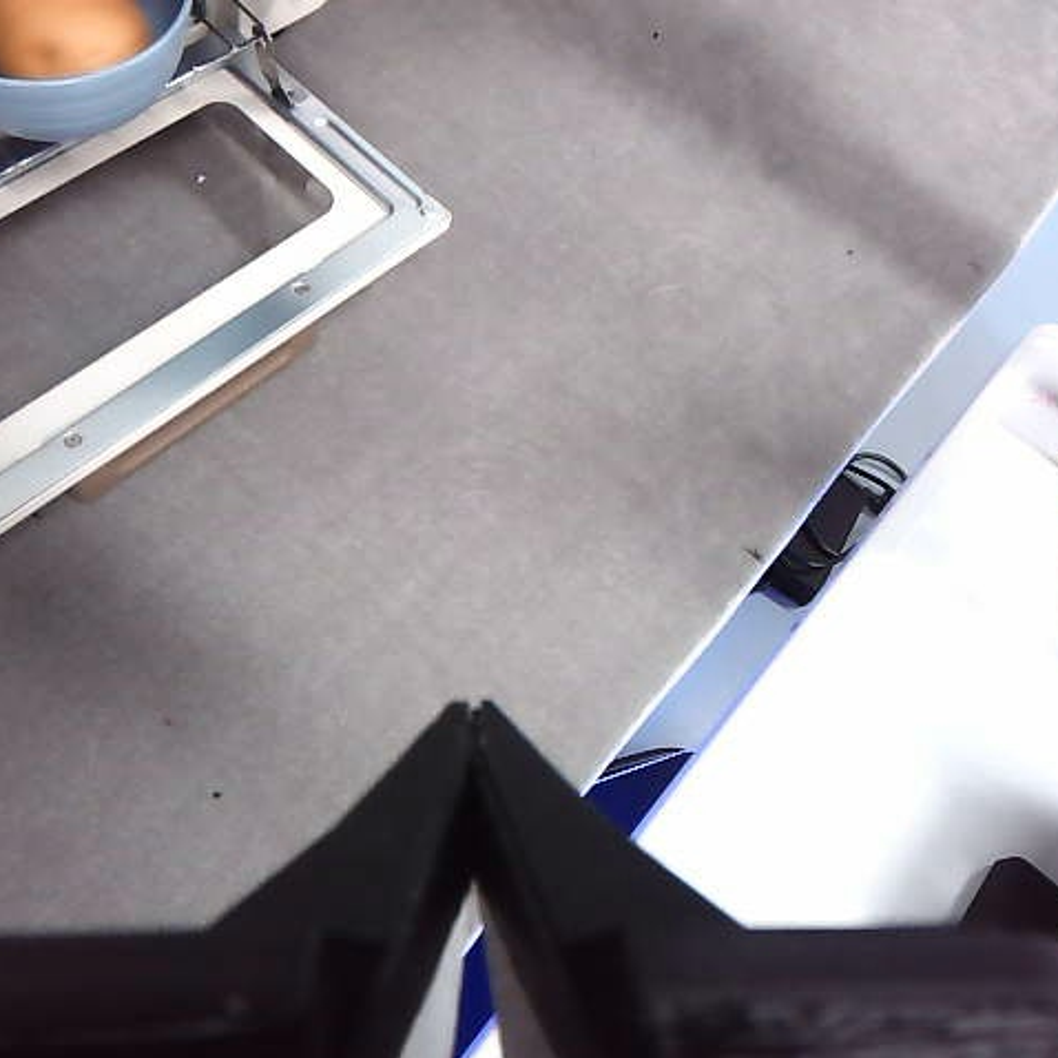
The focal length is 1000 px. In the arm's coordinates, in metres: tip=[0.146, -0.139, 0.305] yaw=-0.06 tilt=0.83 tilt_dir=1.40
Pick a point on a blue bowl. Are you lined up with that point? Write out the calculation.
Blue bowl: at (38, 109)
Where the gripper would land if it went straight down: (384, 955)
Gap right in the image ≈ -0.152 m
Gap up in the image ≈ 0.302 m
Image right, in the arm's axes = (cos(yaw), sin(yaw)) = (cos(-0.06), sin(-0.06)) = (0.998, -0.060)
Image up, in the arm's axes = (-sin(yaw), cos(yaw)) = (0.060, 0.998)
Move = gap right · image right + gap up · image up = -0.152 · (0.998, -0.060) + 0.302 · (0.060, 0.998) = (-0.134, 0.311) m
Target = tip + move = (0.146, -0.139) + (-0.134, 0.311) = (0.012, 0.172) m
Length of the move = √((-0.134)² + 0.311²) = 0.339 m
Lined up (within 0.02 m)? 0.339 ≥ 0.02, so no
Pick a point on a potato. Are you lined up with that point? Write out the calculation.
Potato: at (27, 38)
Where the gripper would land if it went straight down: (384, 955)
Gap right in the image ≈ -0.167 m
Gap up in the image ≈ 0.349 m
Image right, in the arm's axes = (cos(yaw), sin(yaw)) = (cos(-0.06), sin(-0.06)) = (0.998, -0.060)
Image up, in the arm's axes = (-sin(yaw), cos(yaw)) = (0.060, 0.998)
Move = gap right · image right + gap up · image up = -0.167 · (0.998, -0.060) + 0.349 · (0.060, 0.998) = (-0.146, 0.358) m
Target = tip + move = (0.146, -0.139) + (-0.146, 0.358) = (0.000, 0.219) m
Length of the move = √((-0.146)² + 0.358²) = 0.387 m
Lined up (within 0.02 m)? 0.387 ≥ 0.02, so no
